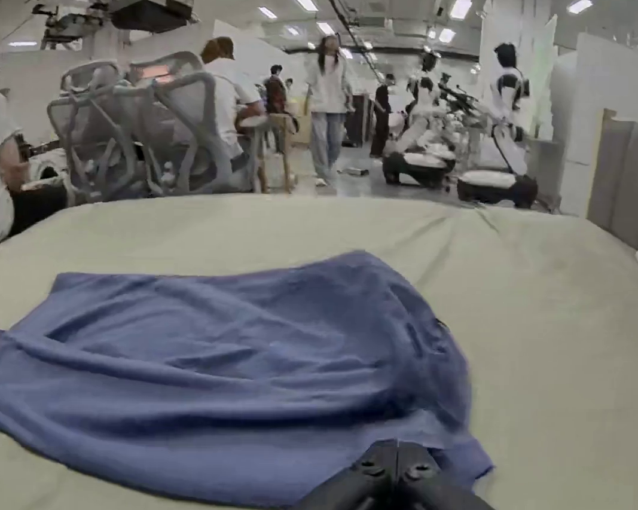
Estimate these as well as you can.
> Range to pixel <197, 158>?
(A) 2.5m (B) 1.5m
B
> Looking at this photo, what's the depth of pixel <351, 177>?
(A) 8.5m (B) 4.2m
B
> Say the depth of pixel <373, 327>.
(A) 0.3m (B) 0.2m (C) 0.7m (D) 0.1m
A
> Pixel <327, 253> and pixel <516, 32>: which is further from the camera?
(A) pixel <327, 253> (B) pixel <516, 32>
B
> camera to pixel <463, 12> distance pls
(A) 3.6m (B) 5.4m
B
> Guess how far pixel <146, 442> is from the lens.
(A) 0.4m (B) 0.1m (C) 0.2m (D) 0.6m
C
